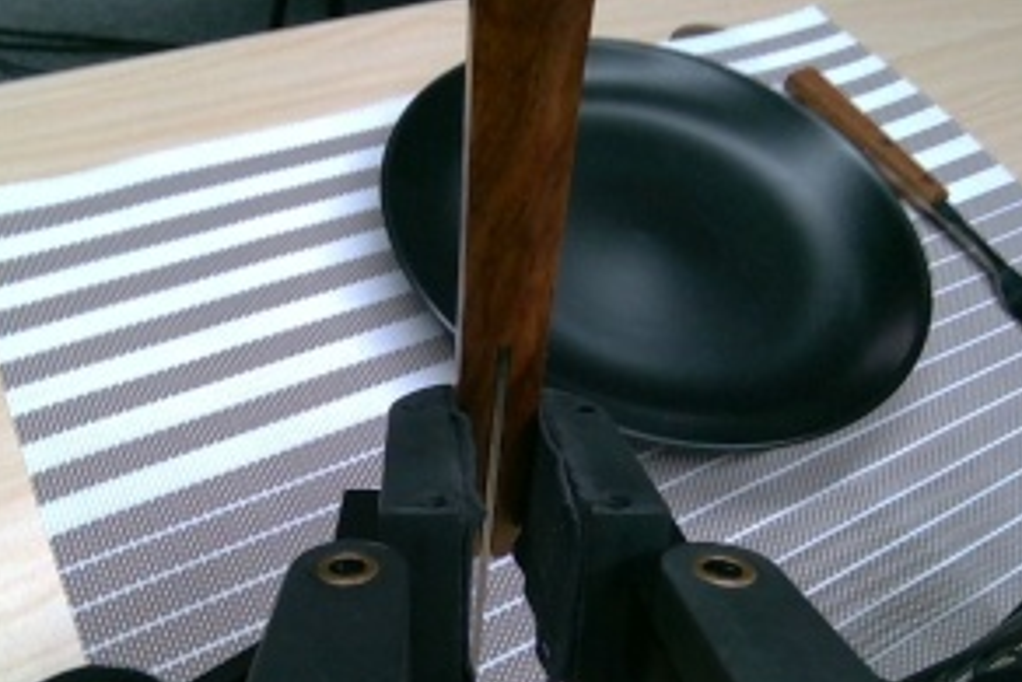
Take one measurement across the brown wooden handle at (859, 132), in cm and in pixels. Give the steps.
Physical size: about 9.3 cm
Opposite edges: (796, 75), (936, 202)
Size in pixels = sqrt((936 - 796)^2 + (202 - 75)^2) = 189 px
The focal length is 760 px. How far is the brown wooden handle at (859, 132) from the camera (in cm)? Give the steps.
Depth = focal length * physical size / size in pixels = 760 * 9.3 / 189 = 37.4 cm
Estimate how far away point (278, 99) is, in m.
0.34
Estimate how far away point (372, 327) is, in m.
0.28
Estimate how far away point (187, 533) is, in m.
0.23
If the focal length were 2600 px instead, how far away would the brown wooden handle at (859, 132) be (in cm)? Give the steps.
Depth = focal length * physical size / size in pixels = 2600 * 9.3 / 189 = 127.9 cm
